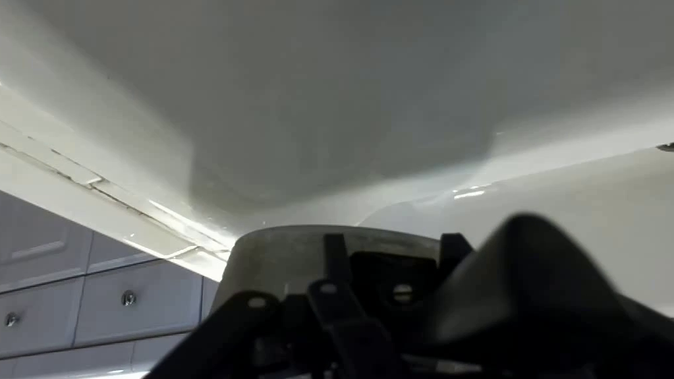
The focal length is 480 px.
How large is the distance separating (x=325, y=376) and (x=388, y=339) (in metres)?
0.025

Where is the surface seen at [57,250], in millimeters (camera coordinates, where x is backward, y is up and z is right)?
(-1024, -134, -612)

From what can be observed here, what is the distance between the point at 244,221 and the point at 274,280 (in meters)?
0.128

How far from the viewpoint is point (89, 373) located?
87.8 centimetres

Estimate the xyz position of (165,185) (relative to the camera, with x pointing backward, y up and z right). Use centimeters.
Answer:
(-24.0, 0.2, -8.7)

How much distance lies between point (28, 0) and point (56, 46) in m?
0.016

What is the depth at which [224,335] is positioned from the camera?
0.334 ft

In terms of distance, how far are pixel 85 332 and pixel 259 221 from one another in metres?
0.785

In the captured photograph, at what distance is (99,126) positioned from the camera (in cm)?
19.6

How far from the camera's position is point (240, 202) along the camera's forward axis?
28.1cm

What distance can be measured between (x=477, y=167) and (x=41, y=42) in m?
0.233

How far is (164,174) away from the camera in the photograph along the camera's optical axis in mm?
234

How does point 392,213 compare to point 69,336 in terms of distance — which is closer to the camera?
point 392,213

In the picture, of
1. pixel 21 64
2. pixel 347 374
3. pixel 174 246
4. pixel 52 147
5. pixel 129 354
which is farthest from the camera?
pixel 129 354

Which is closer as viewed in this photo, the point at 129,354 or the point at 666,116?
the point at 666,116

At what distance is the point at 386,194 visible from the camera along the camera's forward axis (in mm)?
316

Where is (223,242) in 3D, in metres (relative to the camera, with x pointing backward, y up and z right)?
(-0.313, -0.035, -0.075)

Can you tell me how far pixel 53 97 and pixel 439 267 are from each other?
6.10 inches

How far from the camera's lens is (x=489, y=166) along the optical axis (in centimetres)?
29.6

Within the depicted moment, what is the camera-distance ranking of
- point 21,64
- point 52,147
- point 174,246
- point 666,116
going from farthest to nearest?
point 174,246 > point 666,116 > point 52,147 > point 21,64

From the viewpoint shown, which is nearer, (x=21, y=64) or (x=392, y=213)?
(x=21, y=64)

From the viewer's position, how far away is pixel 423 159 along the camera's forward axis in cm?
28.8

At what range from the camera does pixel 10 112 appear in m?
0.177
